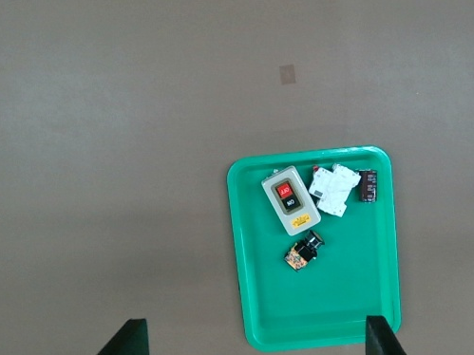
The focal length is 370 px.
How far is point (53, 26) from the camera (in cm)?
58.0
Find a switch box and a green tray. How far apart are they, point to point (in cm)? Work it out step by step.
Switch box: at (287, 203), depth ≈ 56.8 cm
Green tray: at (307, 320), depth ≈ 64.3 cm
Difference in the image plane ≈ 21.2 cm
Depth difference = 64.3 − 56.8 = 7.5 cm
Total distance = √(difference in the image plane² + depth difference²) = √(21.2² + 7.5²) = 22.5 cm
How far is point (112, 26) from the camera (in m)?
0.580
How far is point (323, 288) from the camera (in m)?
0.635
